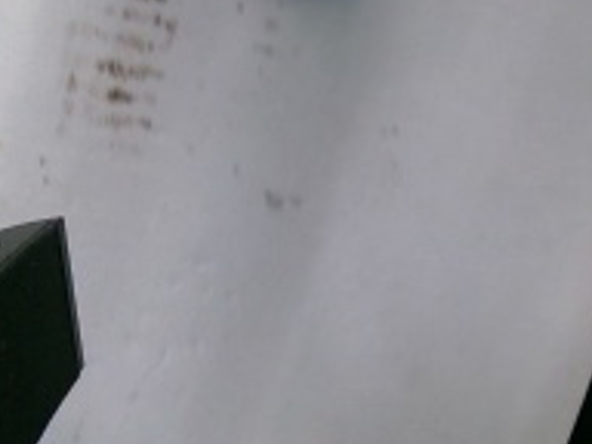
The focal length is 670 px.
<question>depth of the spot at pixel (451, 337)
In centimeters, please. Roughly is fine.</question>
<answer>Somewhere near 30cm.</answer>
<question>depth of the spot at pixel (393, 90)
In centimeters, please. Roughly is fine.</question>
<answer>Somewhere near 29cm.</answer>
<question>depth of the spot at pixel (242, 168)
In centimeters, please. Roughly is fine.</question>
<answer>Somewhere near 30cm.</answer>
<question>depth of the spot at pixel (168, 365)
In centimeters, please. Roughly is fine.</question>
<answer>Somewhere near 31cm.</answer>
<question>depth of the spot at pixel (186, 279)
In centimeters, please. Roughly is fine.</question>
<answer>Somewhere near 30cm.</answer>
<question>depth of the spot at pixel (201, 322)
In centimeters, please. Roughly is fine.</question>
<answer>Somewhere near 31cm.</answer>
